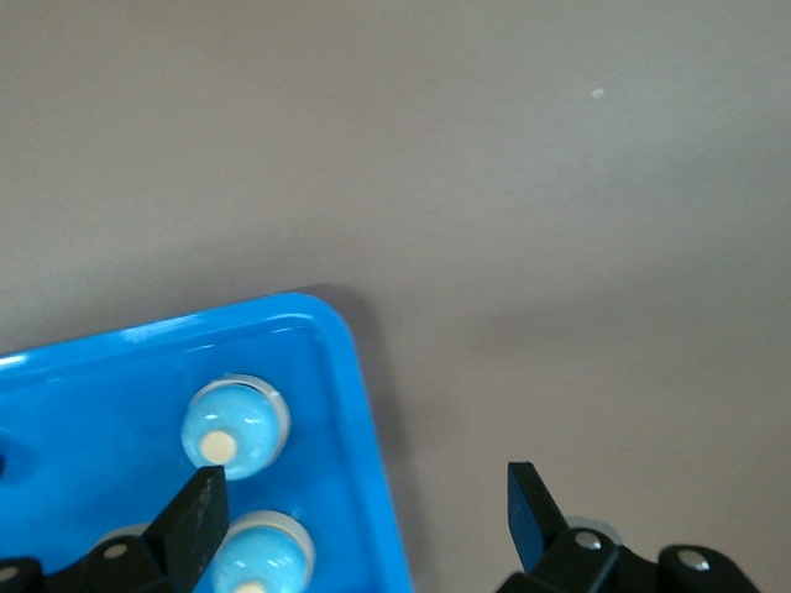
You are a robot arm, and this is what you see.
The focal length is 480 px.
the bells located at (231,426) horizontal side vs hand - Left.
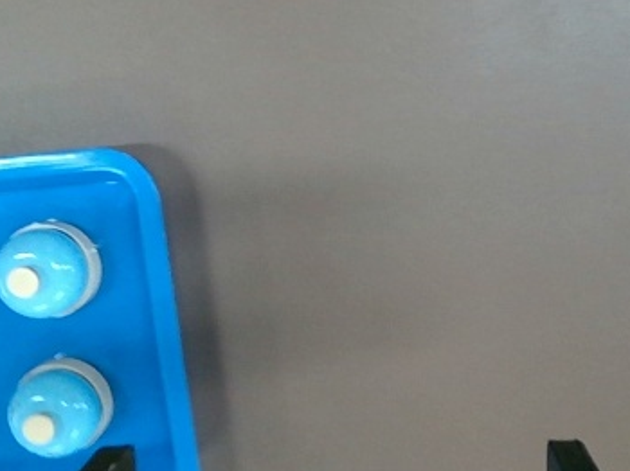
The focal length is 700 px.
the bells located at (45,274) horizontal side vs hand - Left.
